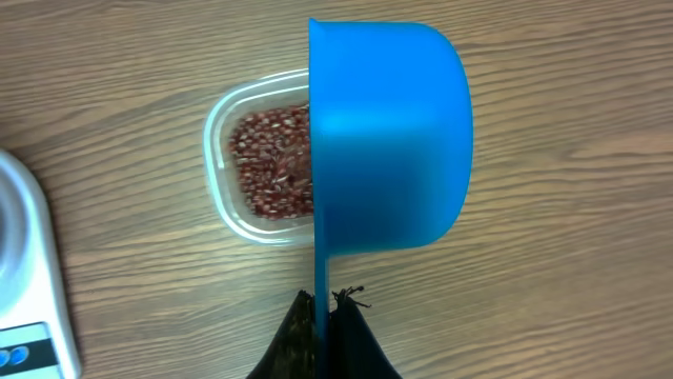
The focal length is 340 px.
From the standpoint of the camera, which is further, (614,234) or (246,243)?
(614,234)

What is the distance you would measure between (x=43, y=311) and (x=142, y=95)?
0.630ft

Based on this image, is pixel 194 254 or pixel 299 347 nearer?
pixel 299 347

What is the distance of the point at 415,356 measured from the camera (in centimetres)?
32.1

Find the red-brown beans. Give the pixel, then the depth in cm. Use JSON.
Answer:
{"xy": [267, 167], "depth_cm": 25.9}

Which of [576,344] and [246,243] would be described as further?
[576,344]

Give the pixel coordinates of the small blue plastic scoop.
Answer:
(389,137)

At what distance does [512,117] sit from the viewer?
0.33 metres

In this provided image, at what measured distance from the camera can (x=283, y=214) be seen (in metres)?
0.27

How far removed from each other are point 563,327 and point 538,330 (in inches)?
1.01

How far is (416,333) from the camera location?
1.051ft

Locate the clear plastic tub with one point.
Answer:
(215, 173)

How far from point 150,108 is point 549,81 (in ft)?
1.22

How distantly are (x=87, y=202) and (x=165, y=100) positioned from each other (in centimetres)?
11.1

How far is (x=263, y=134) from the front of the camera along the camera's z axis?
0.844ft

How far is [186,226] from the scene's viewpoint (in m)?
0.30

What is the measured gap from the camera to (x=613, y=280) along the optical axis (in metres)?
0.34

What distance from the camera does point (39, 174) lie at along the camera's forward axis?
288 mm

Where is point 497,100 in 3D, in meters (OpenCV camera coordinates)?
(0.157, -0.083, 0.324)

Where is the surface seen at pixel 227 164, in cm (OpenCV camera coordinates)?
(-7.4, -1.6, 23.9)
